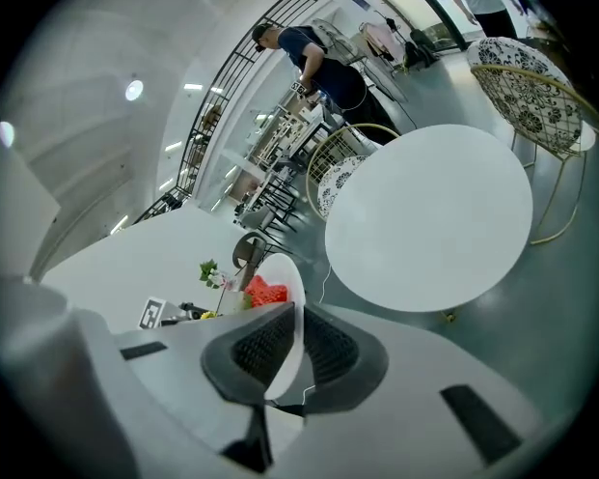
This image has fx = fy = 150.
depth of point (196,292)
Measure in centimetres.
209.2
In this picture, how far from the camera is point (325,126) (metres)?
1.478
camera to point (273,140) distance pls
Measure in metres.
3.970
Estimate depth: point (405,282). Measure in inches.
7.9
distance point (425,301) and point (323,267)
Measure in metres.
1.238
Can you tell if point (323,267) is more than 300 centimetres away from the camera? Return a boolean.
False
